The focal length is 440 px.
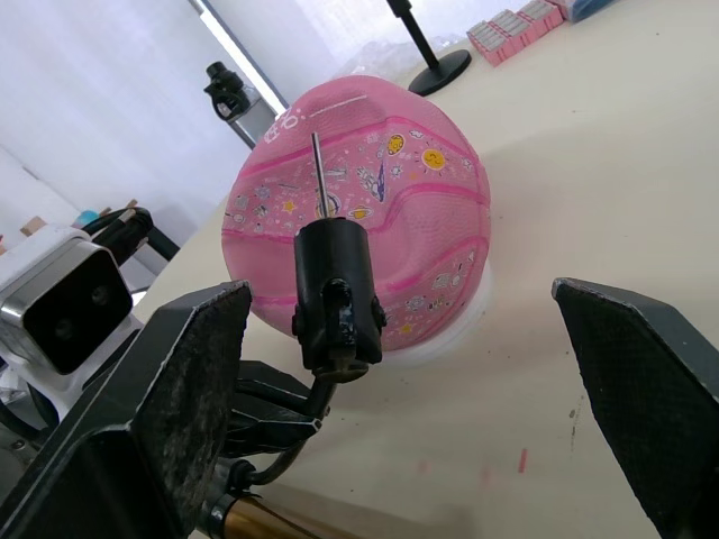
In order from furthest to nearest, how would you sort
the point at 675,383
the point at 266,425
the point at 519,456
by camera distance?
the point at 519,456
the point at 266,425
the point at 675,383

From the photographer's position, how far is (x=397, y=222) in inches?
8.71

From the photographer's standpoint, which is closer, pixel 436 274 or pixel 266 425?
pixel 266 425

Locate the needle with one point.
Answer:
[319,173]

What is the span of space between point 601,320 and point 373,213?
0.175 m

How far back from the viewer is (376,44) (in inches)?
26.91

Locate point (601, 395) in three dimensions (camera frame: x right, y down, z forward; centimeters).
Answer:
(4.7, 2.5, 8.5)

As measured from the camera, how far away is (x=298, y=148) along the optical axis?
0.279 m

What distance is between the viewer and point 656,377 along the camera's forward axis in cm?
6.8

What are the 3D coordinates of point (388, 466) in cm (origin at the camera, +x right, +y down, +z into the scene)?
(1.6, 11.0, 24.4)

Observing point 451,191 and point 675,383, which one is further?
point 451,191

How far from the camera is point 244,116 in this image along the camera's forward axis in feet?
2.674

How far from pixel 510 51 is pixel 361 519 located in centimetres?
51.8

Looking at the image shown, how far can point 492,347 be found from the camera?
258mm

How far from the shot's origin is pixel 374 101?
0.804 ft

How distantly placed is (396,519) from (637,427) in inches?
6.98

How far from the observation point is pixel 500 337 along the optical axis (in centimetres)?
25.9

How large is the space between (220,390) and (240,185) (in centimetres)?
23.7
